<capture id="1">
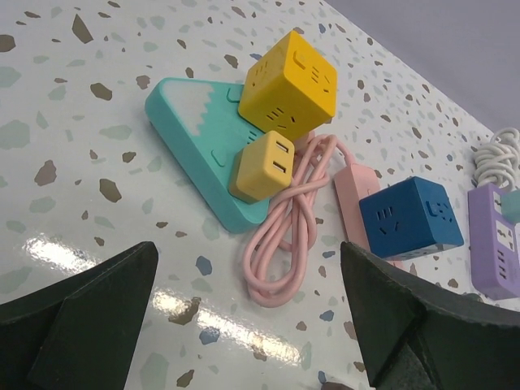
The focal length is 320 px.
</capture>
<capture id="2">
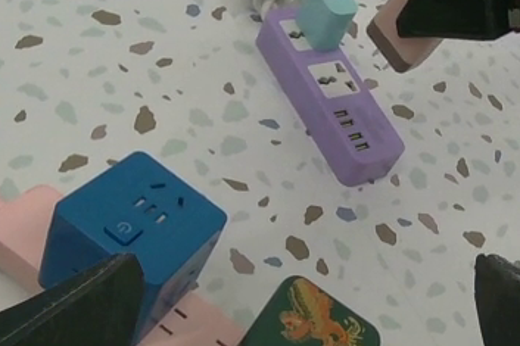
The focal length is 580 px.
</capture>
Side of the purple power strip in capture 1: right.
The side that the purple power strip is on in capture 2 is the right.
